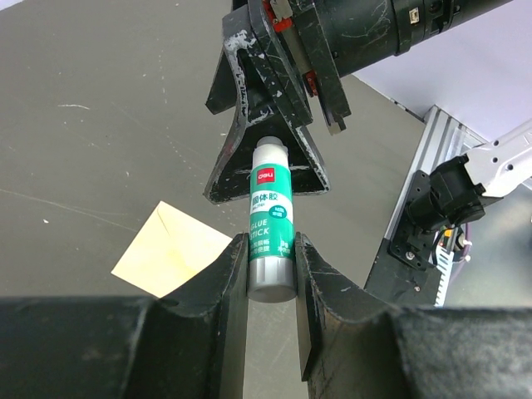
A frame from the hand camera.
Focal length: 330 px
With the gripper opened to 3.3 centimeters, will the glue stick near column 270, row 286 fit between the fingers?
yes
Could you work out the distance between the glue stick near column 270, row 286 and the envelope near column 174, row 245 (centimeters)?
about 32.6 centimeters
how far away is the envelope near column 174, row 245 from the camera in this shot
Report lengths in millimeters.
about 425 millimeters
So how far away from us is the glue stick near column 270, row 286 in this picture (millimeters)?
about 124 millimeters
